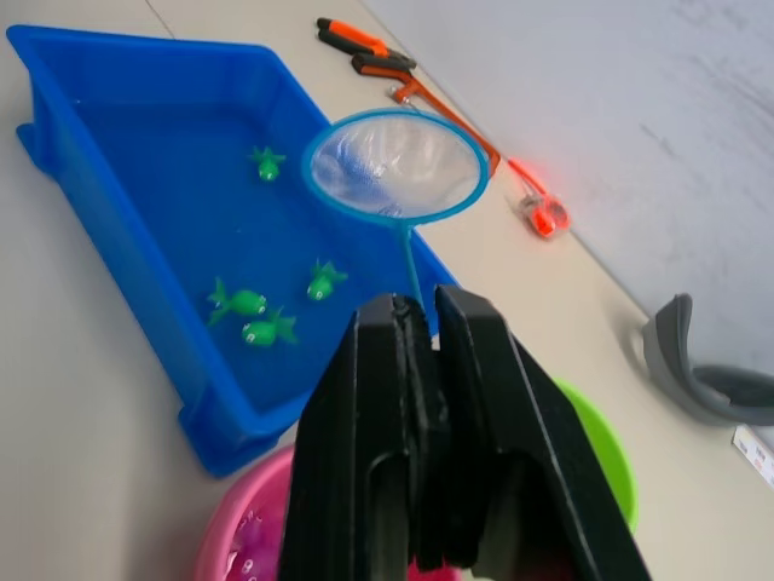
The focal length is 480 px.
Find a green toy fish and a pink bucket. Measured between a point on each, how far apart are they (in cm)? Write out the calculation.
Green toy fish: at (261, 333), depth ≈ 29.2 cm
Pink bucket: at (261, 490), depth ≈ 21.2 cm
Gap across the image ≈ 6.7 cm
Depth gap = 29.2 − 21.2 = 8.0 cm
Straight-line distance = √(gap across the image² + depth gap²) = √(6.7² + 8.0²) = 10.4 cm
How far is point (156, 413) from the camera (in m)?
0.249
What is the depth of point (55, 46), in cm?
29.3
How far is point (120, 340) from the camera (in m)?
0.262
